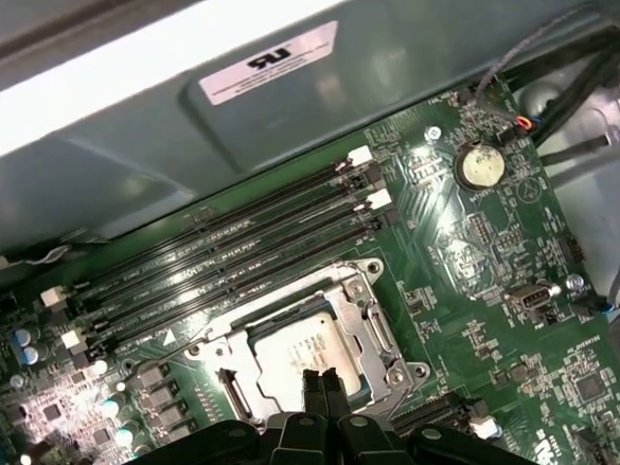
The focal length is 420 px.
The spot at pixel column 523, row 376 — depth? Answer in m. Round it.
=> Somewhere near 0.21 meters.
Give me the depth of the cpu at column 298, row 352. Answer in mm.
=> Depth: 194 millimeters.
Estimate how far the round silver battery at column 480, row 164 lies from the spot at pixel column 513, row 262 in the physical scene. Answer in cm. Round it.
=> Estimated: 5 centimeters.
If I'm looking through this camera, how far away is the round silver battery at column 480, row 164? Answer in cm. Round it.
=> The depth is 20 centimeters.
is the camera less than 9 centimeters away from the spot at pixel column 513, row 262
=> No
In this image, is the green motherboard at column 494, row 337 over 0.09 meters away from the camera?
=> Yes
